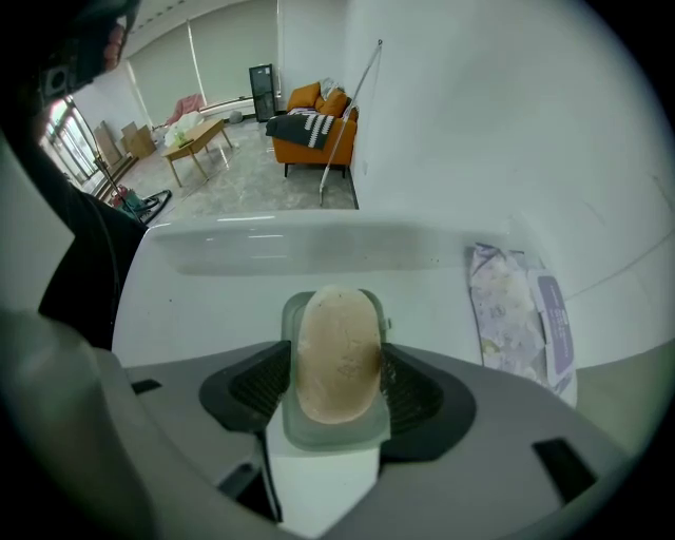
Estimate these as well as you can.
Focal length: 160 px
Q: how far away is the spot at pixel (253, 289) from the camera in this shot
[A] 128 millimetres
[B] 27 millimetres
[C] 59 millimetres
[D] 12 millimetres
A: A
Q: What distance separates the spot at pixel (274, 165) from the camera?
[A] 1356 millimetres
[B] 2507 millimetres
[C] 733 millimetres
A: A
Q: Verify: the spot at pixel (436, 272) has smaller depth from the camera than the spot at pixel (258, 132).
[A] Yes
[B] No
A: A
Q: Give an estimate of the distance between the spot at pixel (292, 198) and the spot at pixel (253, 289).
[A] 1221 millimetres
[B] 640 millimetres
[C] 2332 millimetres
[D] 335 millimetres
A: A
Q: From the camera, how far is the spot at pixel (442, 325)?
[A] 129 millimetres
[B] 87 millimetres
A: A
